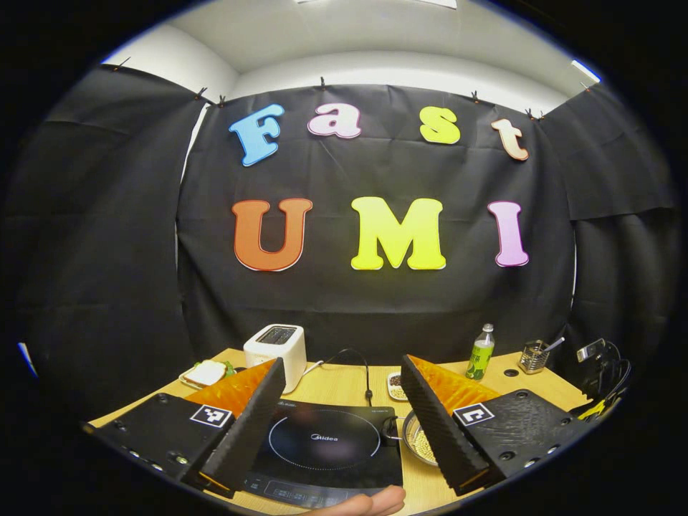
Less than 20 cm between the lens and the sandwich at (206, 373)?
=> nope
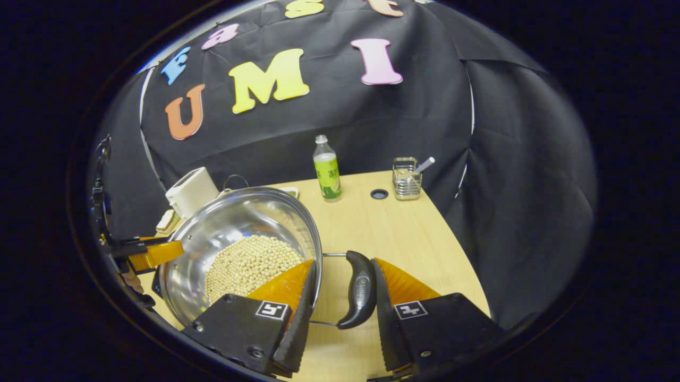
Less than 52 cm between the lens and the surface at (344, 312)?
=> yep
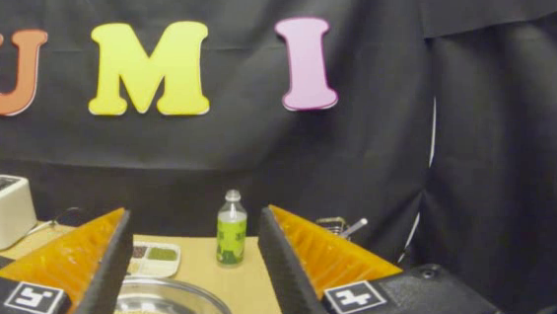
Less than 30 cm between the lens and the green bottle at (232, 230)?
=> nope
